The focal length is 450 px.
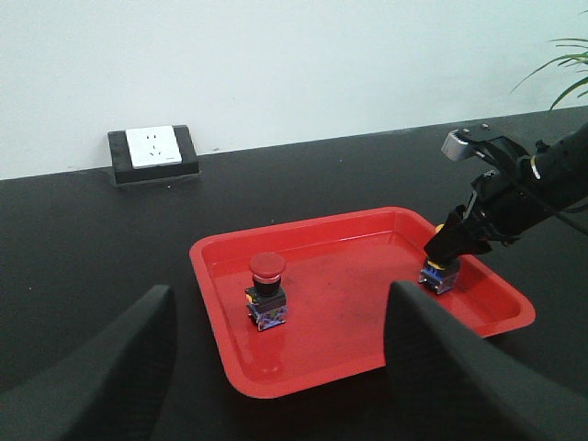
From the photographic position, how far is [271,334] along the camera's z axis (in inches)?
18.61

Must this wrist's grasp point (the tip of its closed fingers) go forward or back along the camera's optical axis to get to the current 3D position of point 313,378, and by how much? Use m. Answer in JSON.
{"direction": "forward", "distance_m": 0.268}

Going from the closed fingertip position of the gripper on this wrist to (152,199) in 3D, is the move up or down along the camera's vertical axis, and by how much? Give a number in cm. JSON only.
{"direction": "up", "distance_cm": 3.2}

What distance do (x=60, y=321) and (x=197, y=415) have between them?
0.675ft

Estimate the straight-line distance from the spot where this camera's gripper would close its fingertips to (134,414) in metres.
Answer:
0.045

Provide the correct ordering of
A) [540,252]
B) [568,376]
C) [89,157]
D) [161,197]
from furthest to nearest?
[89,157] > [161,197] > [540,252] > [568,376]

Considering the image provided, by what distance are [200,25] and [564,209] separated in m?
0.661

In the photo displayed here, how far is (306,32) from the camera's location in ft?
2.986

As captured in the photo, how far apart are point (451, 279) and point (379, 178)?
1.120ft

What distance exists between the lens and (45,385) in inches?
2.84

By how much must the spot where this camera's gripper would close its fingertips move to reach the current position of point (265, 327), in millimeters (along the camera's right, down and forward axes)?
(-22, 103, 358)

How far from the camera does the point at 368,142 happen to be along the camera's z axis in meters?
1.017

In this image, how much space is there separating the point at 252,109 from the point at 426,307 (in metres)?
0.867

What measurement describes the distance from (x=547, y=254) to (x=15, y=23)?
2.845 ft

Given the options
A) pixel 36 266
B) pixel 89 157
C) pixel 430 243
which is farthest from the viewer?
pixel 89 157

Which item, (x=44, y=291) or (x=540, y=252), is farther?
(x=540, y=252)

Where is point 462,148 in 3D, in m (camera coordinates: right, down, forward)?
(0.175, -0.052, 0.451)

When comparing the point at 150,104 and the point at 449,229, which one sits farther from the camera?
the point at 150,104

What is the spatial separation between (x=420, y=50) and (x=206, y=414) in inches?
35.89

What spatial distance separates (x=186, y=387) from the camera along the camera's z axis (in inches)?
16.33

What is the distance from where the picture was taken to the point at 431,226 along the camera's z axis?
24.71 inches

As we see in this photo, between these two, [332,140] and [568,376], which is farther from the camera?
[332,140]

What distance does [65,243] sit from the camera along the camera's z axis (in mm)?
634

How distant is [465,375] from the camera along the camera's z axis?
78mm

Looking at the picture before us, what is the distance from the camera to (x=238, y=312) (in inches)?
19.79

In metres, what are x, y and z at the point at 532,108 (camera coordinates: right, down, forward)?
(0.683, -0.256, 1.272)

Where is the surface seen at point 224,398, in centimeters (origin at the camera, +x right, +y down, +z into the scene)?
(-5.4, 17.5, 40.5)
